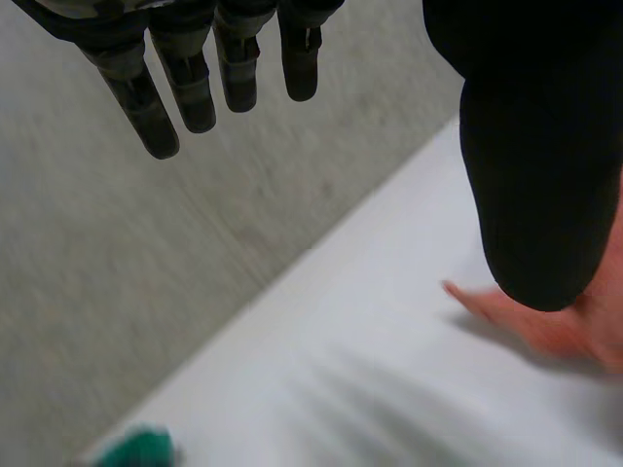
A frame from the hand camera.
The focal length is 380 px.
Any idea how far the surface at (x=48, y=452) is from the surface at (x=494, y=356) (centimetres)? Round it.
63
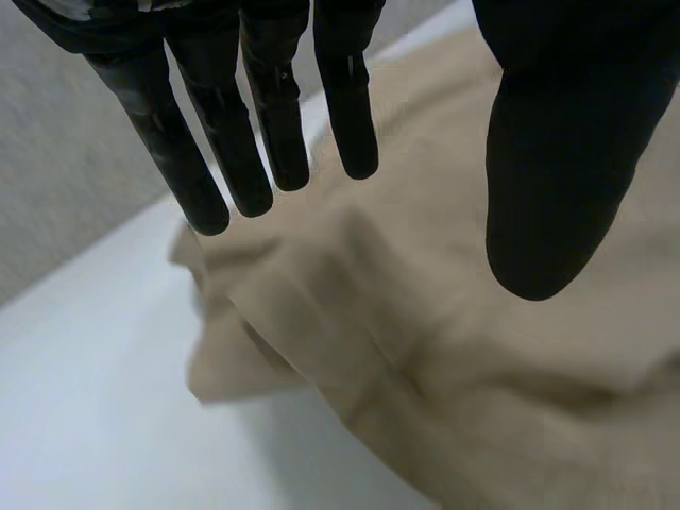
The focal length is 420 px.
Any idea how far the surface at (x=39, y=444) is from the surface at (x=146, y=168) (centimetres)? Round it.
45
